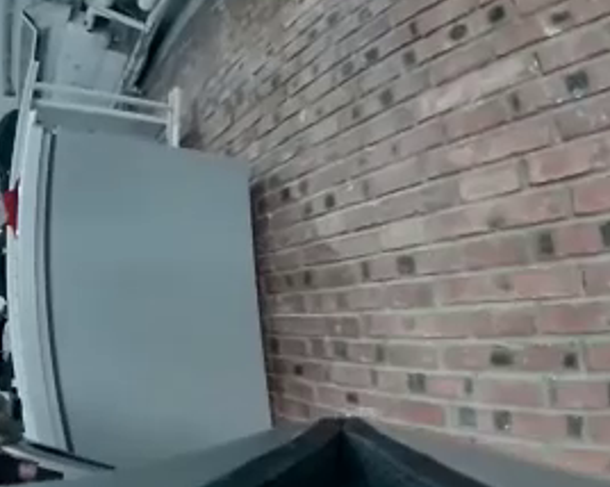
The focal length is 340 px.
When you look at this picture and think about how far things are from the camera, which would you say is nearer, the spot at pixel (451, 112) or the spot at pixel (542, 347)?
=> spot at pixel (542, 347)
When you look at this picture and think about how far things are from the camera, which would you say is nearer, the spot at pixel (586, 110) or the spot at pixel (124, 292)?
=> spot at pixel (586, 110)
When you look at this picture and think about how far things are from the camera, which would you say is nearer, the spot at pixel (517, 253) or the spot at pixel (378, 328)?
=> spot at pixel (517, 253)
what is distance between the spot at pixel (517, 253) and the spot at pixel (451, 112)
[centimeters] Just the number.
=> 27.9
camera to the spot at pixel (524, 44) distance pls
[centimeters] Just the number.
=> 45.8
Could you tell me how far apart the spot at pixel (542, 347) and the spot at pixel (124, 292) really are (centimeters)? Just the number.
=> 78.8
